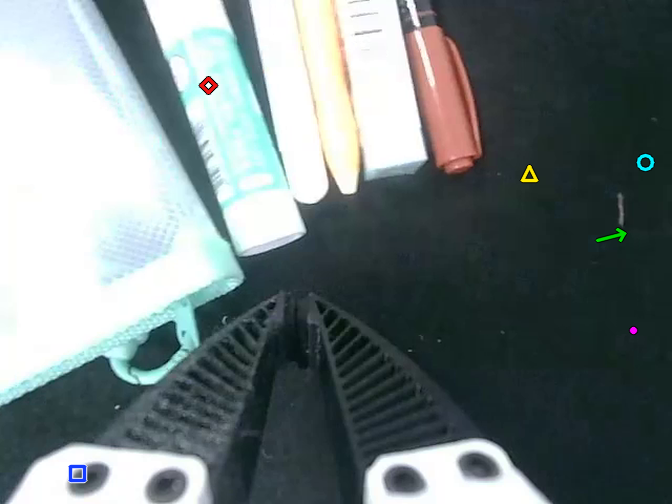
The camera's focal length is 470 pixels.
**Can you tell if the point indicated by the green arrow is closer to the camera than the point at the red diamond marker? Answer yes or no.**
no

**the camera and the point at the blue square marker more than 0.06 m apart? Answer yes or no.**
yes

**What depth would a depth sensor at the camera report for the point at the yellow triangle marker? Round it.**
0.17 m

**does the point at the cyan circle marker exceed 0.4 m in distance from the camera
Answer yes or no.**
no

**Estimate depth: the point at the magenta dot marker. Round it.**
0.17 m

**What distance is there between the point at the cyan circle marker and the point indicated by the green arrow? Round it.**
0.03 m

